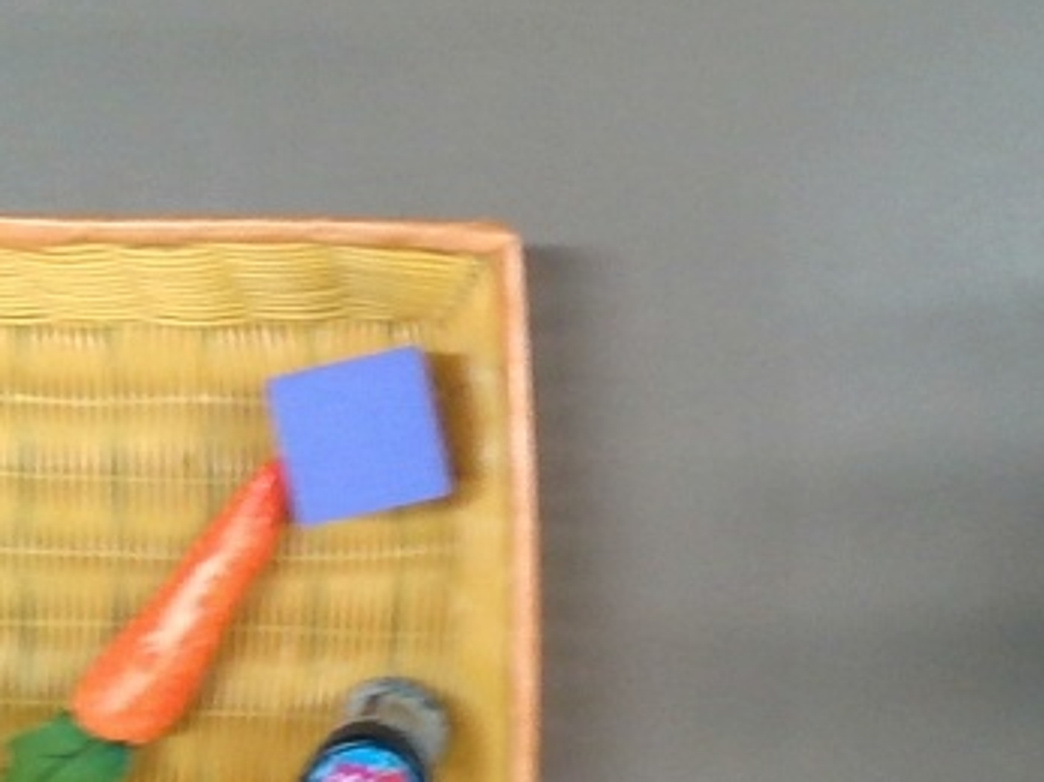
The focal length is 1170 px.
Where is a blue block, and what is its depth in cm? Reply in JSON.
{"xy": [362, 449], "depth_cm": 45.3}
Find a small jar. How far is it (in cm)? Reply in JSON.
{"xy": [371, 777], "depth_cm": 43.8}
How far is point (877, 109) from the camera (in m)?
0.510
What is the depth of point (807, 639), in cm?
52.7
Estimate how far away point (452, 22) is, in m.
0.511
